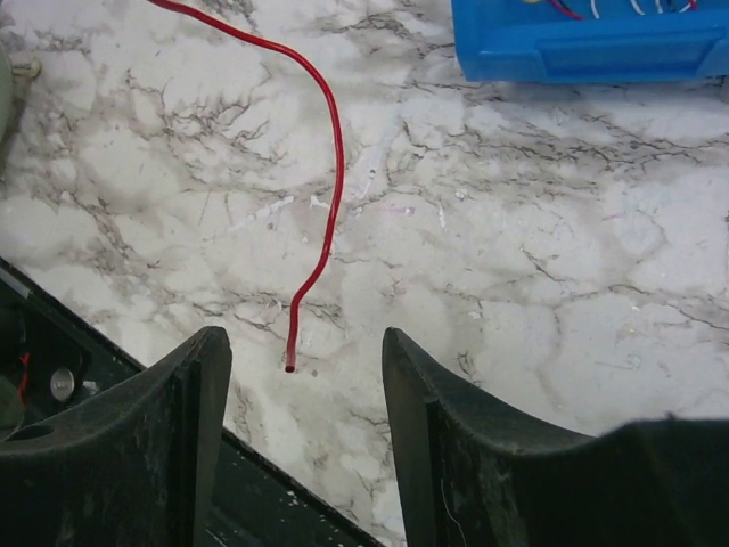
**Question:** i need the depth for the spot at pixel (213, 344)
Reply in plain English.
**Answer:** Somewhere near 12.4 cm.

**Question:** Seen from the camera, which is farther off, the spot at pixel (621, 212) or the spot at pixel (30, 96)? Reply in plain English.
**Answer:** I'd go with the spot at pixel (30, 96).

**Question:** Ranking the spot at pixel (369, 294) and the spot at pixel (103, 185) by distance from the camera, which comes out farther? Reply in plain English.
**Answer:** The spot at pixel (103, 185) lies farther out.

**Question:** I wonder if the spot at pixel (606, 82) is further away from the camera than the spot at pixel (136, 70).
**Answer:** nope

**Question:** Give an estimate of the distance between the spot at pixel (369, 294) and the spot at pixel (621, 212). Reply in plain English.
**Answer:** It comes to 15.0 cm.

**Question:** How far are the spot at pixel (136, 70) and the spot at pixel (606, 82) from each other? Reply in plain English.
**Answer:** About 37.7 cm.

